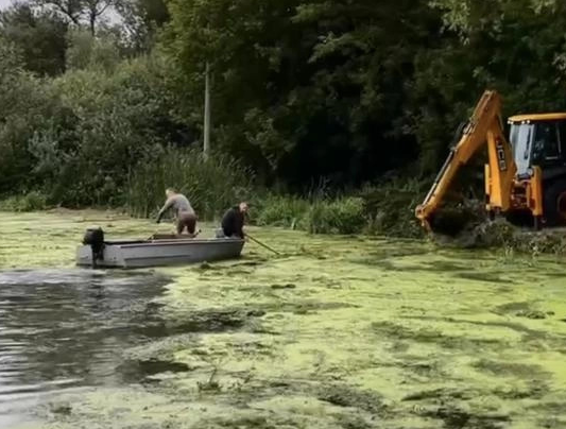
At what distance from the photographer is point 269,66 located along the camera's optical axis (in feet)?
106

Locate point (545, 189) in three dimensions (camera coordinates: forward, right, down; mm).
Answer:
(21236, 5072, -483)

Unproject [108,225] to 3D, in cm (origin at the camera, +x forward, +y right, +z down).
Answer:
(2724, -431, 28)

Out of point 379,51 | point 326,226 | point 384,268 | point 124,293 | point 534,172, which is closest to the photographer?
point 124,293

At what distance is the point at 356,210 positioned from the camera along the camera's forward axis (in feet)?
83.2

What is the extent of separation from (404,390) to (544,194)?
1307 centimetres

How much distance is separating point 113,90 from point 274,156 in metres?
9.98

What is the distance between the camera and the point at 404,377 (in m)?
9.37

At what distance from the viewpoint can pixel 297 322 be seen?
12273 mm

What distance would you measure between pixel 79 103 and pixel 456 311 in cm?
2758

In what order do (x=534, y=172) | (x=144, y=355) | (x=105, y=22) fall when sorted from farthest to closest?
(x=105, y=22), (x=534, y=172), (x=144, y=355)

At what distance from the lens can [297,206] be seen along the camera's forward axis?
27.5 meters

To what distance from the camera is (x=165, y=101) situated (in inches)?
1498

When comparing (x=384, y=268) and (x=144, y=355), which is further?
(x=384, y=268)

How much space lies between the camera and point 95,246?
17.5 m

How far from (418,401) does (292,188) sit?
2461cm

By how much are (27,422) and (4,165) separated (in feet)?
102

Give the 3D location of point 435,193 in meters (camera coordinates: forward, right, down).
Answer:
(21.00, 2.92, -0.40)

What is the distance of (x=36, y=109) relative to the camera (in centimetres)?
3849

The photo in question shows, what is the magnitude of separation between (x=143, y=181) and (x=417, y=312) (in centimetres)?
1848

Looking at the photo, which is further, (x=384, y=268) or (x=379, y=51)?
(x=379, y=51)

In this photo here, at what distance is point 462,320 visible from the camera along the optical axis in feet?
40.9

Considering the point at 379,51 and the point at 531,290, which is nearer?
the point at 531,290
